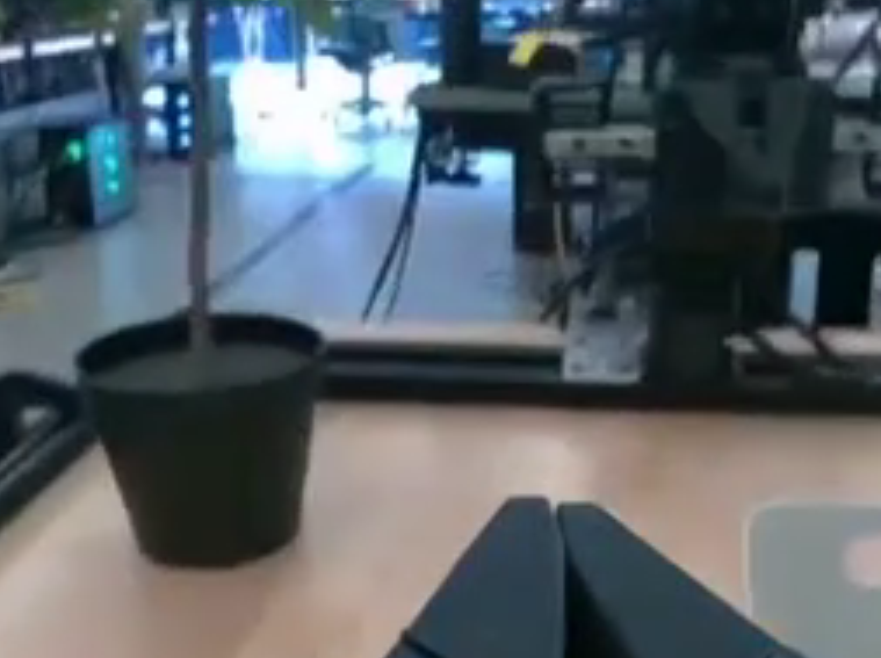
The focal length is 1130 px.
The black plant pot measures 9.3 cm across.
The depth of the black plant pot is 49.2 cm.
